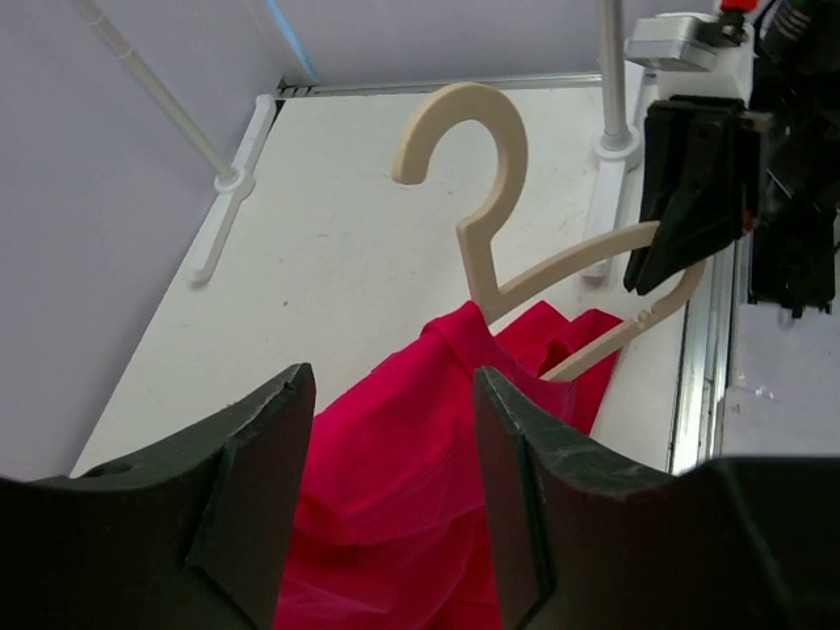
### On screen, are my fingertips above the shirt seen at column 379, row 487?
Yes.

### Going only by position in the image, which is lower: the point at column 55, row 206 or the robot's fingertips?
The robot's fingertips.

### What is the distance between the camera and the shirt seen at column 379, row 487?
About 246 mm.

